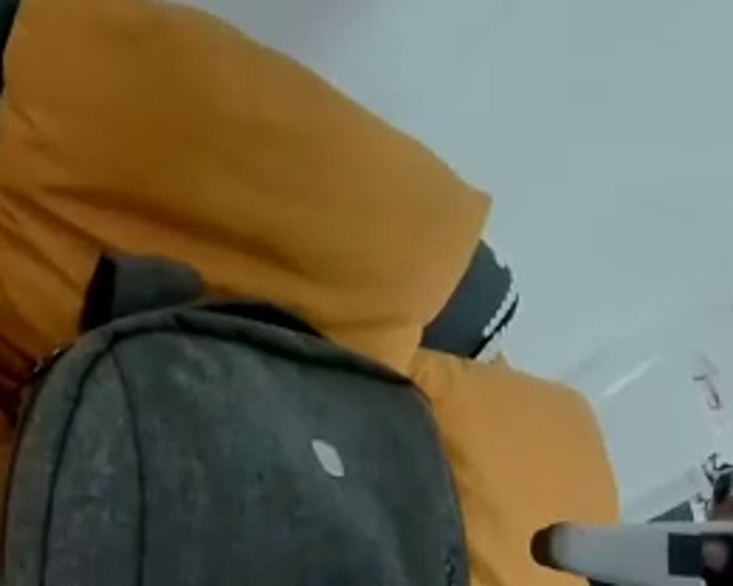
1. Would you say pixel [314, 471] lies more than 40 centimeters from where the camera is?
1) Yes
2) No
2
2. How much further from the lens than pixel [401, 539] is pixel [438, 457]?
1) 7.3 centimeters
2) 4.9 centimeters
1
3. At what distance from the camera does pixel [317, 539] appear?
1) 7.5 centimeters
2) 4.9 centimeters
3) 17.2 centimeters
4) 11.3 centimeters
3
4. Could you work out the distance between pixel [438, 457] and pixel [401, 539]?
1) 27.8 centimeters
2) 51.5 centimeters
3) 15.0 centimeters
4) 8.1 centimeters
4
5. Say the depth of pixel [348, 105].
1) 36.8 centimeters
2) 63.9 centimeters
1
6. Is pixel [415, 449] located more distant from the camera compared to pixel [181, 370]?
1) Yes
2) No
1
